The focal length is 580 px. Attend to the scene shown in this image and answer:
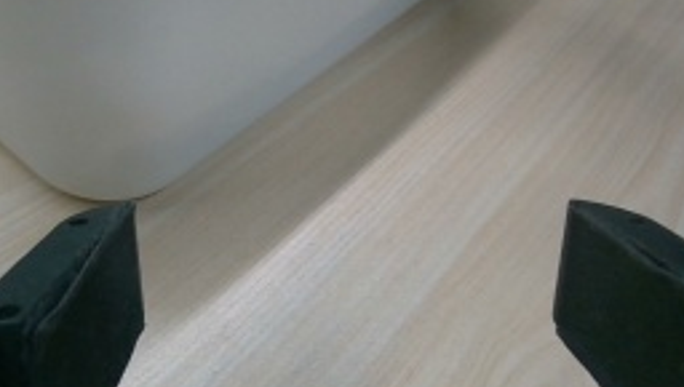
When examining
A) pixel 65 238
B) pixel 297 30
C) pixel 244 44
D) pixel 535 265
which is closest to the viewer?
pixel 65 238

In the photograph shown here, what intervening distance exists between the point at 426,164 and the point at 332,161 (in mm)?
39

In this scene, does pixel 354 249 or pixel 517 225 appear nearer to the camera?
pixel 354 249

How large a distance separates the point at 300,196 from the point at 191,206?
0.039 meters

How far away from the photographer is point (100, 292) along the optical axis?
0.075m

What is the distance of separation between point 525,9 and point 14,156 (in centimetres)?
26.7

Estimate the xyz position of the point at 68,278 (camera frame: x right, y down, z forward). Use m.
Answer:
(-0.034, 0.010, 0.068)

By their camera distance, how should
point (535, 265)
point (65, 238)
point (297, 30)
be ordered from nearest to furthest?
point (65, 238) < point (297, 30) < point (535, 265)

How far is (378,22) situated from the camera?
257 millimetres

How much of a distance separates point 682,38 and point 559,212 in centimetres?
18.0

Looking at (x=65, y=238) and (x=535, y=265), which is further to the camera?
(x=535, y=265)

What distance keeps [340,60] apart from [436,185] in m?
0.068

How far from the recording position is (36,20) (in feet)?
0.397

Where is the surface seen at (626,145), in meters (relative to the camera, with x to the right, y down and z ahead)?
(0.129, -0.022, 0.272)

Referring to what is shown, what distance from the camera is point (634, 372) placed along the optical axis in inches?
3.21

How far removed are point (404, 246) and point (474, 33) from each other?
0.472ft

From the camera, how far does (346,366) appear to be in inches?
6.88

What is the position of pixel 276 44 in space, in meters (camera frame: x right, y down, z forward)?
(-0.021, -0.048, 0.183)

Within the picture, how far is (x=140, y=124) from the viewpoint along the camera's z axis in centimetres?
15.7

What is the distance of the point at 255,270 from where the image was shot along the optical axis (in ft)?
0.612

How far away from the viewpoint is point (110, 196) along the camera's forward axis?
0.182 m

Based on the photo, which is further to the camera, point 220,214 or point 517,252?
point 517,252

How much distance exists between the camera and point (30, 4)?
0.117m
